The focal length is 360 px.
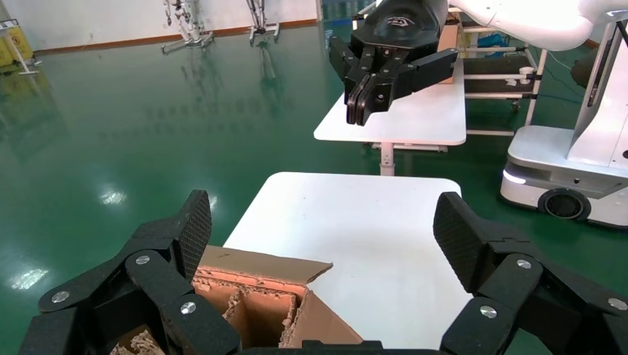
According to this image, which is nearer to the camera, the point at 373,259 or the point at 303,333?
the point at 303,333

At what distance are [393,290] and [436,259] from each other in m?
0.136

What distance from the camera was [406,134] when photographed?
1.346 meters

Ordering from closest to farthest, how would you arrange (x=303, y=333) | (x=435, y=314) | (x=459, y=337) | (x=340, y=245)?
(x=459, y=337) → (x=303, y=333) → (x=435, y=314) → (x=340, y=245)

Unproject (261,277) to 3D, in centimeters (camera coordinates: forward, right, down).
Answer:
(42.5, -6.4, 12.1)

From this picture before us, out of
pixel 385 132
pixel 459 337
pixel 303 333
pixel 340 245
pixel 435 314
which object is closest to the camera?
pixel 459 337

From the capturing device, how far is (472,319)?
0.274 feet

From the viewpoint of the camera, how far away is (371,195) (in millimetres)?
1016

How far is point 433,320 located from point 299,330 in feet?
1.280

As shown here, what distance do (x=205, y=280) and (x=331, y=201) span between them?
0.599 meters

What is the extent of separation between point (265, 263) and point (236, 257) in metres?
0.051

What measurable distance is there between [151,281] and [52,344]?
26 mm

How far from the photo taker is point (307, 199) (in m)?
1.017

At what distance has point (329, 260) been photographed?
2.665ft

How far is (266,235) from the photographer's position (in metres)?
0.901

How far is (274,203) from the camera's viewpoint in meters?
1.012

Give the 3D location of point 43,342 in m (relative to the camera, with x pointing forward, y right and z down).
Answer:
(0.077, -0.061, 0.038)

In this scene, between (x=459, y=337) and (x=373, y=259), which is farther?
(x=373, y=259)

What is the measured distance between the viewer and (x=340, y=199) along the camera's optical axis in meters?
1.006

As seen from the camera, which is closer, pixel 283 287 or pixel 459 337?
pixel 459 337

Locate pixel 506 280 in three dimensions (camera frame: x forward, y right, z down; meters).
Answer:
(0.099, 0.053, 0.029)

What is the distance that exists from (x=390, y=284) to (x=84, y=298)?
28.06 inches

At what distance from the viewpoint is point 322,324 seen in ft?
1.302
